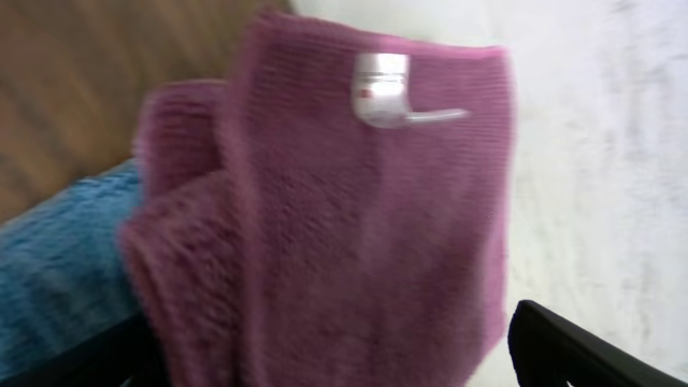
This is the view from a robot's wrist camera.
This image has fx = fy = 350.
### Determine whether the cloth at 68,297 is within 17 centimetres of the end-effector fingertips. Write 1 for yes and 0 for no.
1

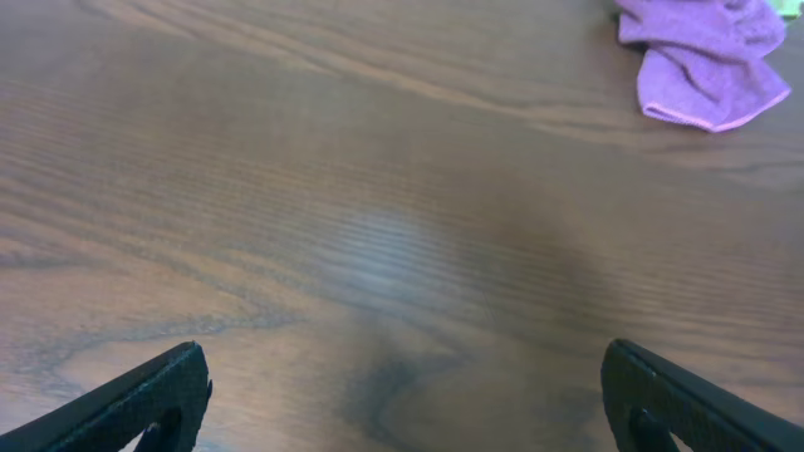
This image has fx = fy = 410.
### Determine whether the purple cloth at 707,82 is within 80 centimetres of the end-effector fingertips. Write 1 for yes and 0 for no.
1

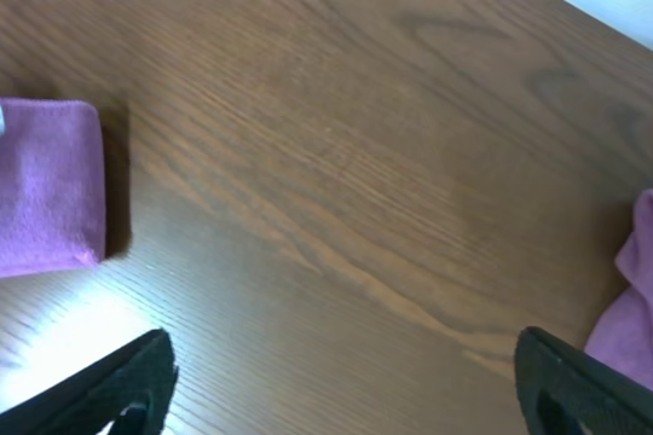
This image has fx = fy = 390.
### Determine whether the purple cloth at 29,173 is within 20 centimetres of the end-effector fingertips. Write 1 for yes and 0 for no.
0

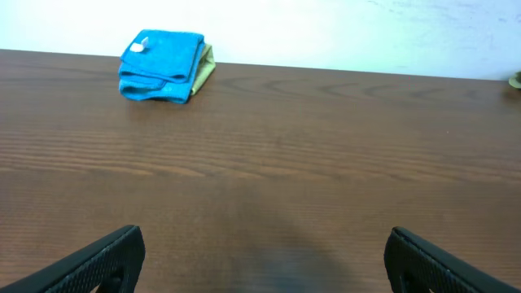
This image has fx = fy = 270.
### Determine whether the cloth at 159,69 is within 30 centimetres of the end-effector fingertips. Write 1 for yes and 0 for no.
0

